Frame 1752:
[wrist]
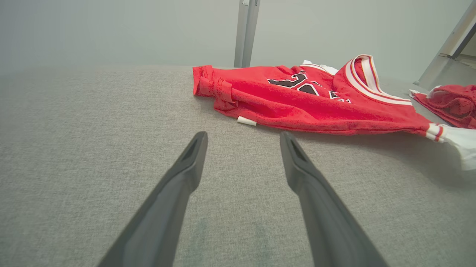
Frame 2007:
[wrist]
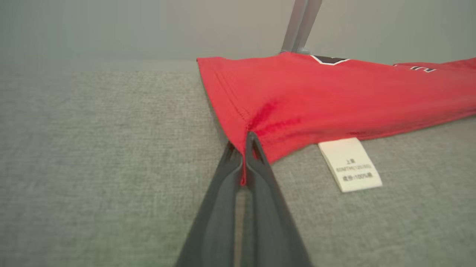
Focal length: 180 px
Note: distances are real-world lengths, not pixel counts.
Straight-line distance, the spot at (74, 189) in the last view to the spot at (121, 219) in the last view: 27 mm.
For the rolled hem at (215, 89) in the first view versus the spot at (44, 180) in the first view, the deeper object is the rolled hem at (215, 89) in the first view.
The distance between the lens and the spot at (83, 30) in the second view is 341 mm.
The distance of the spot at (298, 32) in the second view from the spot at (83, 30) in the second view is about 471 mm.
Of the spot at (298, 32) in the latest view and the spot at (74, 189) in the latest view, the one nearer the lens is the spot at (74, 189) in the latest view.
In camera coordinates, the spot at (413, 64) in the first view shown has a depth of 879 mm.
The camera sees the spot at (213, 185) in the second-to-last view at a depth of 170 mm.
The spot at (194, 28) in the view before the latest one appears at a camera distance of 601 mm.
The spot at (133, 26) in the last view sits 361 mm from the camera.
